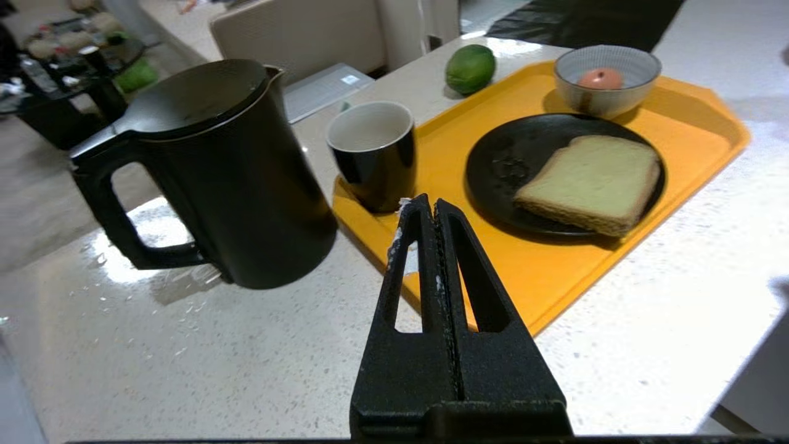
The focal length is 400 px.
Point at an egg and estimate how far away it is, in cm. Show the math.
Pixel: (604, 78)
Endpoints: (580, 78), (622, 78)
Span in pixels = 622 − 580 = 42 px
Actual span ≈ 5.2 cm
Depth = focal length × actual span ÷ span in pixels = 400 × 5.2 ÷ 42 = 49.5 cm
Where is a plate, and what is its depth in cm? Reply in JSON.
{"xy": [513, 150], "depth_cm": 49.3}
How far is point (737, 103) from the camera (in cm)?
49.9
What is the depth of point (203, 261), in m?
0.40
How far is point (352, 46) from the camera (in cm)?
225.1
